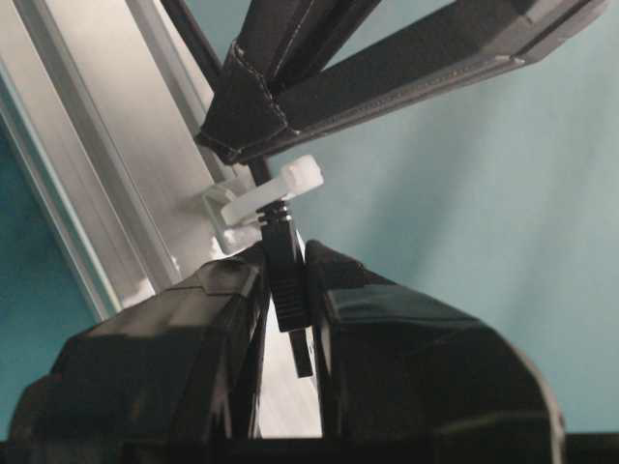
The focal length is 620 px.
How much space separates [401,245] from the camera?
23.7 cm

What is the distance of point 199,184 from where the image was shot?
0.174 m

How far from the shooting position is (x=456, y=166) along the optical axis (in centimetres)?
25.9

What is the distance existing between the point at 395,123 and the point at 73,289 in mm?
139

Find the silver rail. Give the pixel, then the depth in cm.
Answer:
(106, 184), 16.2 cm

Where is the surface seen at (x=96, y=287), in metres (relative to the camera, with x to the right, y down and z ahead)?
(-0.053, 0.016, 0.163)

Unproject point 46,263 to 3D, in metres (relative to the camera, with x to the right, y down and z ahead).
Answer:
(-0.071, 0.010, 0.175)

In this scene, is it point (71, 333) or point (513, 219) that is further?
point (513, 219)

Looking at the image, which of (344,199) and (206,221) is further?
(344,199)

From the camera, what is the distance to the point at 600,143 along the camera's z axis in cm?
30.9

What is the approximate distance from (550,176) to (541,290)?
0.056 meters

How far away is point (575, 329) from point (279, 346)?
0.156 m

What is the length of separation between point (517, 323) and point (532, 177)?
69mm

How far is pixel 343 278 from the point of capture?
0.367ft

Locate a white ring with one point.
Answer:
(277, 193)

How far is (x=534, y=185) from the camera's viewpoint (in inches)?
10.99

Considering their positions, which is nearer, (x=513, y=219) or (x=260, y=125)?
(x=260, y=125)

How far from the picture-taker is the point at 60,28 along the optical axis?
0.536 feet

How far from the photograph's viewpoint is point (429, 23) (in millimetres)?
94
